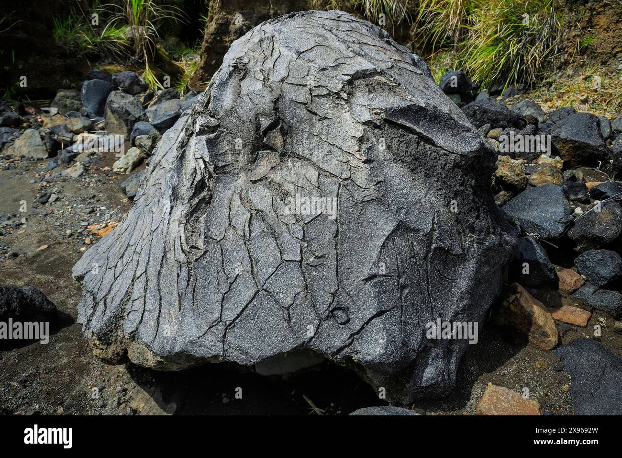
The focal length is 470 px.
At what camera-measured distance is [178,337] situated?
2004mm

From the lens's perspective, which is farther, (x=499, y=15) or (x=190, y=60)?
(x=190, y=60)

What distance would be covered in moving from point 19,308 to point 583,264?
10.6 feet

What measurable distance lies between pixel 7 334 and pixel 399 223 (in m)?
2.25

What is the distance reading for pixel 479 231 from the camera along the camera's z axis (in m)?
2.16

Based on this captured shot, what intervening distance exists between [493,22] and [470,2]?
0.50 meters

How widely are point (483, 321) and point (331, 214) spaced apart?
3.02 ft

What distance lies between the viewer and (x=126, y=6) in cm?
599

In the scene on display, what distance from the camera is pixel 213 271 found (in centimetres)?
204

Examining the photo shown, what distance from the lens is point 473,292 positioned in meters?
2.13

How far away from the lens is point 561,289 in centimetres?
272

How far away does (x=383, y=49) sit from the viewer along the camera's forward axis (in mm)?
2369

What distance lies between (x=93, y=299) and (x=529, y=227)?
8.39 feet

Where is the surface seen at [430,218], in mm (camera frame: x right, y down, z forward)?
(514, -44, 2041)

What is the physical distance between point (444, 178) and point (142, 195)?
5.40ft

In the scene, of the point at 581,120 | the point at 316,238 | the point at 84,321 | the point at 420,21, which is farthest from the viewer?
the point at 420,21

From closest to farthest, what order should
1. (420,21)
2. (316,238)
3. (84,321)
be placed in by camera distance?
1. (316,238)
2. (84,321)
3. (420,21)

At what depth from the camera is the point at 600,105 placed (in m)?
4.00

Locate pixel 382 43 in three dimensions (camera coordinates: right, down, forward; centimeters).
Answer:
(37, -96, 247)

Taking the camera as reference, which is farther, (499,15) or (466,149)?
(499,15)

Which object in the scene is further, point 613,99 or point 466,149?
point 613,99

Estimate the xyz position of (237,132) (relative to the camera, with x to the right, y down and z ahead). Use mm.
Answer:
(-331, -435, 2139)

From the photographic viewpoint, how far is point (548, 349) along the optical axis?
2.33 m
